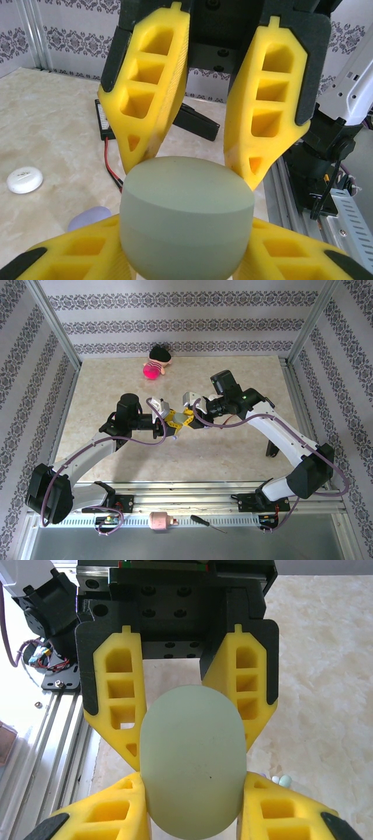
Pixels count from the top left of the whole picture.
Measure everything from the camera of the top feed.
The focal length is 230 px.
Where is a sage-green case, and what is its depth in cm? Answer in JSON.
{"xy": [186, 192], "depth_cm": 6.3}
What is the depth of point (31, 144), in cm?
44.5
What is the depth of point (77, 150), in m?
0.449
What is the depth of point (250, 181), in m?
0.085
